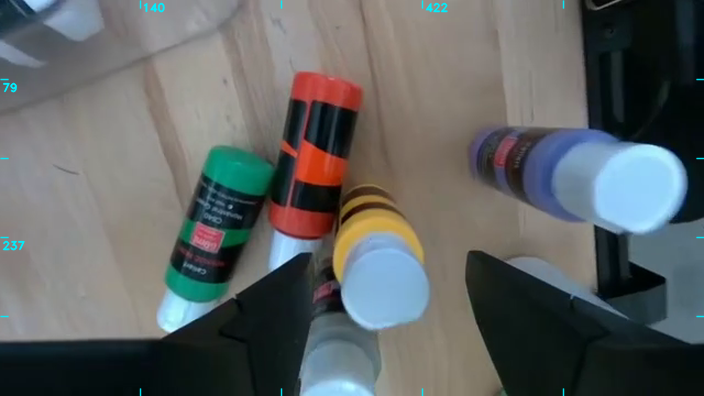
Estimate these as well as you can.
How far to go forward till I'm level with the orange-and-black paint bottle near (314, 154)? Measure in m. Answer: 0.059 m
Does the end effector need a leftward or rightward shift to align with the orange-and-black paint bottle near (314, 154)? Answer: Left
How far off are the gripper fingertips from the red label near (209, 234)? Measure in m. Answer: 0.096 m
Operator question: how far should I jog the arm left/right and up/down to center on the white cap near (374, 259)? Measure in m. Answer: Left 0.004 m, up 0.004 m
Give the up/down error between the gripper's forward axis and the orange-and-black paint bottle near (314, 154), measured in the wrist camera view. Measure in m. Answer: Up 0.021 m
